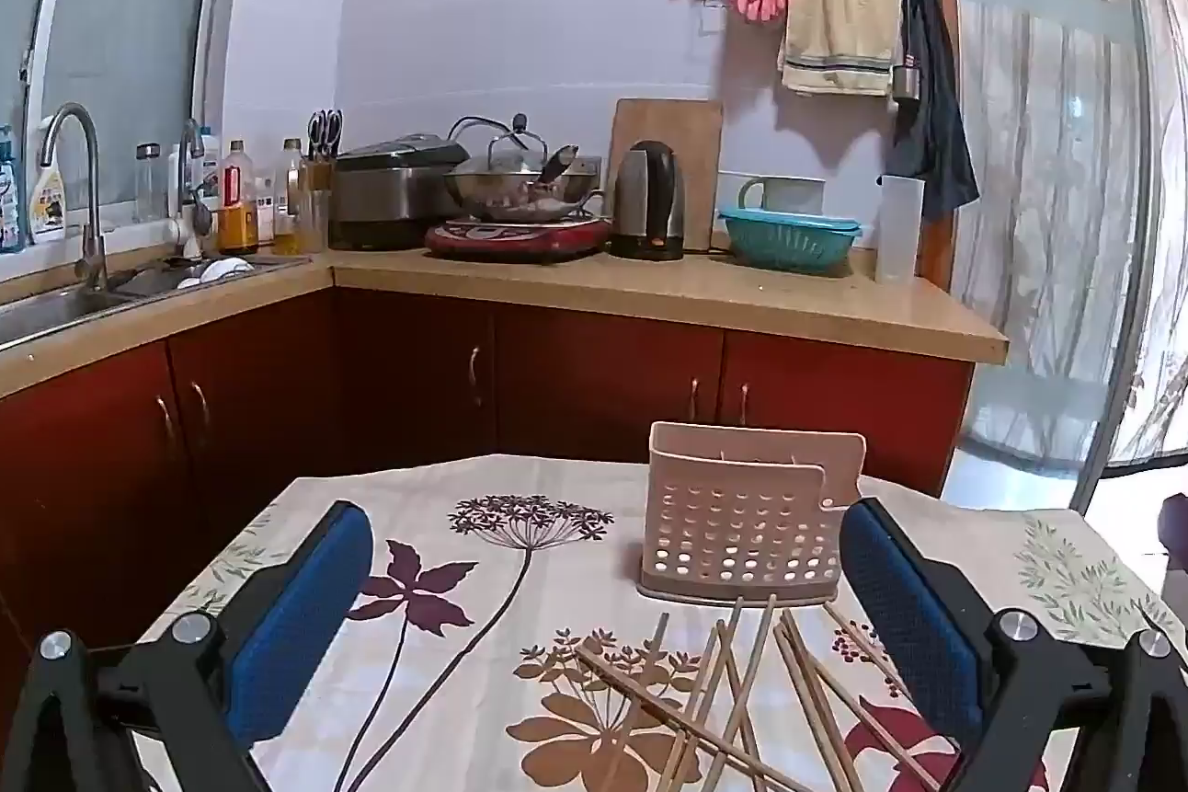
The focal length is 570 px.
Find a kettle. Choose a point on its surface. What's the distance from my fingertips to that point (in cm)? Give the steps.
Where the fingertips would meet: pixel (606, 496), depth ≈ 13.1 cm
Kettle: pixel (651, 179), depth ≈ 103.9 cm
Forward = object depth - fingertip depth = 103.9 - 13.1 = 90.8 cm
Right of the fingertips ≈ 8.3 cm
Down from the fingertips ≈ -35.4 cm
Straight-line distance = √(forward² + right² + down²) = √(90.8² + 8.3² + (-35.4)²) = 97.8 cm
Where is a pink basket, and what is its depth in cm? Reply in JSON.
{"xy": [743, 516], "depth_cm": 43.0}
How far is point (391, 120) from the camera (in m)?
1.496
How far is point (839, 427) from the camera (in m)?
0.774
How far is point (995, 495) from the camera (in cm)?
141.0
